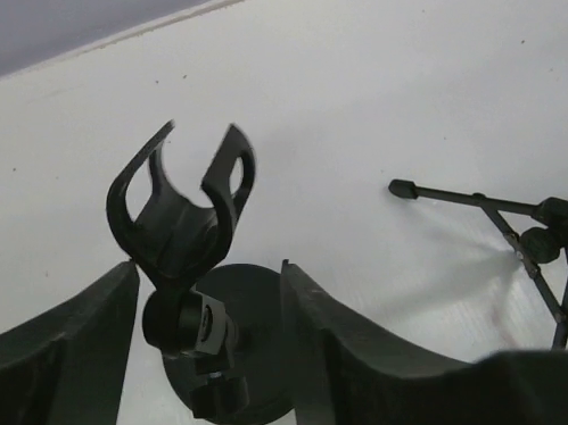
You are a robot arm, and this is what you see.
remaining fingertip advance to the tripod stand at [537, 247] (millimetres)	70
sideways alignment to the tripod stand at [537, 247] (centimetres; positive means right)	19
